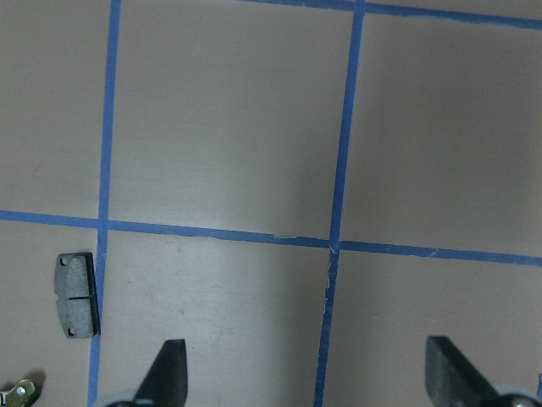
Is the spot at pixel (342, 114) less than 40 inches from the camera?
yes

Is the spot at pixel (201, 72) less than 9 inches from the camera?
no

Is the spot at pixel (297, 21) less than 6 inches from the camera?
no

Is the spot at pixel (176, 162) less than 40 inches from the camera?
yes

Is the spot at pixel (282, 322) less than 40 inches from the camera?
yes

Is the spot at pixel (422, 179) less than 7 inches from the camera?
no

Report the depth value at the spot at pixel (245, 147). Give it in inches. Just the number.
15.8

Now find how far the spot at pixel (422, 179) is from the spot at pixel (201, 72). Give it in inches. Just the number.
9.8

